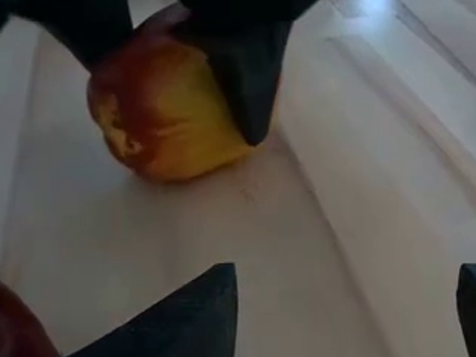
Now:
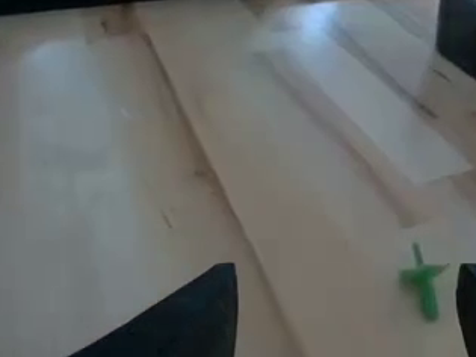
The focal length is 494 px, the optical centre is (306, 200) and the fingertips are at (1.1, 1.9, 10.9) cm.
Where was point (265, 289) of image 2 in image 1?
[343, 269]
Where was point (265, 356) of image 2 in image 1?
[344, 333]
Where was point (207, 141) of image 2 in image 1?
[286, 121]
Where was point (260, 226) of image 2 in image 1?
[338, 206]
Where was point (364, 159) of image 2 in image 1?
[441, 148]
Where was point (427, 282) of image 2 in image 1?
out of view
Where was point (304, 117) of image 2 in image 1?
[379, 103]
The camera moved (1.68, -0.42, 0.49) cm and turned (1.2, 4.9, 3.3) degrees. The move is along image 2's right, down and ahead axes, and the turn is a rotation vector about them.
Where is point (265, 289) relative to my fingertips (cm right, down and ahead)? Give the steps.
Match in image 1: (343, 269)
Lens distortion: small
Corrected for the turn = (343, 269) rotated by (-1.2, -4.9, -3.3) degrees = (305, 278)
Parallax in x = 305 − 265 = 40 px
Pixels from centre = 305 − 306 = -1 px
Depth = (focal length × move right − pixels from centre × move ahead) ÷ parallax = (494 × 1.68 − (-1) × 0.49) ÷ 40 = (829.92 − (-0.49)) ÷ 40 = 830.41 ÷ 40 = 20.8 cm
Right of the camera = (x − centre x) × depth ÷ focal length = (265 − 306) × 20.8 ÷ 494 = -1.7 cm
Down from the camera = (y − centre y) × depth ÷ focal length = (289 − 200) × 20.8 ÷ 494 = 3.7 cm
From the fingertips = (right, down, depth) − fingertips = (-1.7, 3.7, 20.8) − (1.1, 1.9, 10.9) = (-2.8, 1.8, 9.9) cm
If I closed now, would that point be between the fingertips? no
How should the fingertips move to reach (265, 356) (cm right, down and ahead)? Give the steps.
Match in image 1: (344, 333)
Lens distortion: small
Corrected for the turn = (344, 333) rotated by (-1.2, -4.9, -3.3) degrees = (310, 342)
Parallax in x = 310 − 265 = 45 px
Pixels from centre = 310 − 306 = 4 px
Depth = (focal length × move right − pixels from centre × move ahead) ÷ parallax = (494 × 1.68 − 4 × 0.49) ÷ 45 = (829.92 − 1.96) ÷ 45 = 827.96 ÷ 45 = 18.4 cm
Right of the camera = (x − centre x) × depth ÷ focal length = (265 − 306) × 18.4 ÷ 494 = -1.5 cm
Down from the camera = (y − centre y) × depth ÷ focal length = (356 − 200) × 18.4 ÷ 494 = 5.8 cm
From the fingertips = (right, down, depth) − fingertips = (-1.5, 5.8, 18.4) − (1.1, 1.9, 10.9) = (-2.6, 3.9, 7.5) cm
If I closed now, would that point be between the fingertips? no
